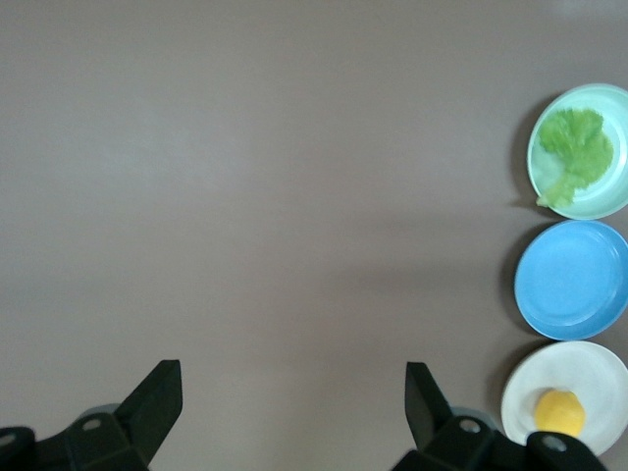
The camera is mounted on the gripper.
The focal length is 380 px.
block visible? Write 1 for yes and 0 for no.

0

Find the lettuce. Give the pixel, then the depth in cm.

(x=577, y=152), 57.1 centimeters

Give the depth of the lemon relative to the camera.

60.6 centimeters

